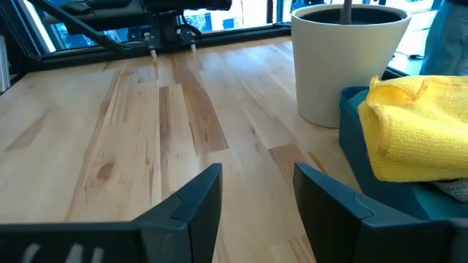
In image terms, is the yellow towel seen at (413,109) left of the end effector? No.
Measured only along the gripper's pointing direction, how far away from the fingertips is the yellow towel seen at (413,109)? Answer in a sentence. For the fingertips to be even with the yellow towel seen at (413,109), the arm must advance 0.087 m.
